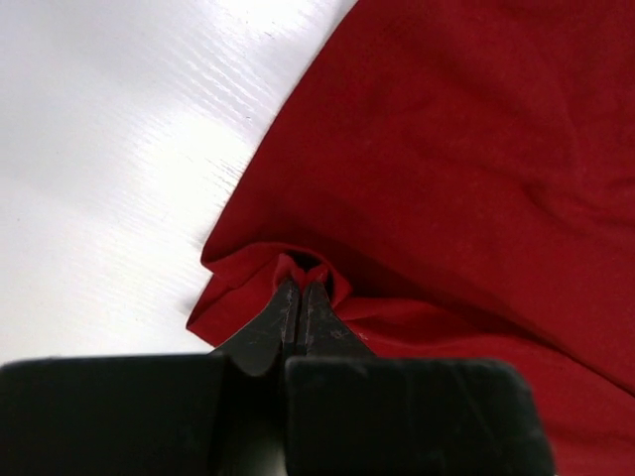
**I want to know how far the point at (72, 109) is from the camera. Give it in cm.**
18.9 cm.

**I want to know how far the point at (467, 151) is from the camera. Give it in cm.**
19.8 cm.

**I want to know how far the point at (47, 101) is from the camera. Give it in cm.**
18.7 cm.

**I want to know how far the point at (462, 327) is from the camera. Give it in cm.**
24.7 cm.

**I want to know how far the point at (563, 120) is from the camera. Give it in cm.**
18.9 cm.

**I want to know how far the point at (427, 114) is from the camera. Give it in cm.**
19.0 cm.

